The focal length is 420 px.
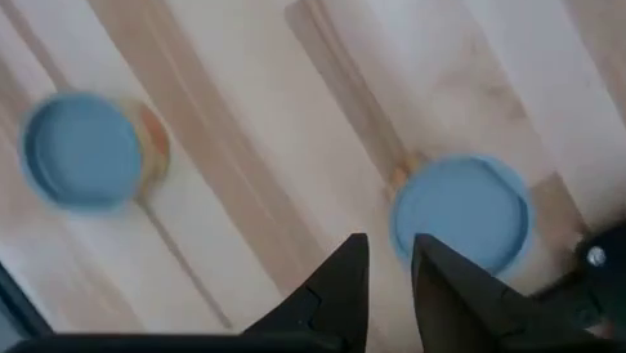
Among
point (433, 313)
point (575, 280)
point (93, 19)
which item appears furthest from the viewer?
point (93, 19)

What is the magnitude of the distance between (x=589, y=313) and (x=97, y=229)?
11.29 inches

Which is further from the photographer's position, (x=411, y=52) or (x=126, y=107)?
(x=126, y=107)

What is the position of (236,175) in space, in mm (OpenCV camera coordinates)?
(-44, 0, 252)

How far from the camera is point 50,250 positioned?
272 mm

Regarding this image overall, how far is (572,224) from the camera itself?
232mm

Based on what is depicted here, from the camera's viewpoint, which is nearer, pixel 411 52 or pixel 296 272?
pixel 411 52

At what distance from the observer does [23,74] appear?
0.257 m

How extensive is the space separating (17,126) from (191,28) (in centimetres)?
12.0

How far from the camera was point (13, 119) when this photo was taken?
10.32 inches

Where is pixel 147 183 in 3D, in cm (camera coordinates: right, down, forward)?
(-9.5, 0.4, 25.3)

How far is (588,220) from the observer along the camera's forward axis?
23.0cm

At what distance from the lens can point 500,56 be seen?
0.224m

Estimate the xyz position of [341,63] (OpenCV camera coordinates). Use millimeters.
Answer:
(17, -63, 235)

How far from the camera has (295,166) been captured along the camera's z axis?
0.809ft

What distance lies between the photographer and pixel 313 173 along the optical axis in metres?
0.246

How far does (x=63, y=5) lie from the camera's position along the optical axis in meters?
0.249

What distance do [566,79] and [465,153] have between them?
68mm

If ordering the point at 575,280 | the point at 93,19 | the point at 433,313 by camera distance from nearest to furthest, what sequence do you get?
1. the point at 433,313
2. the point at 575,280
3. the point at 93,19

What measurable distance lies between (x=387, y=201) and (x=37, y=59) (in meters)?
0.216

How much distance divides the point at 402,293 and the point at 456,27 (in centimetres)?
15.6

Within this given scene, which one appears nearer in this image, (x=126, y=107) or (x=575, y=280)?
(x=575, y=280)

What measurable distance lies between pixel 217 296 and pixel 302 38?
162 millimetres
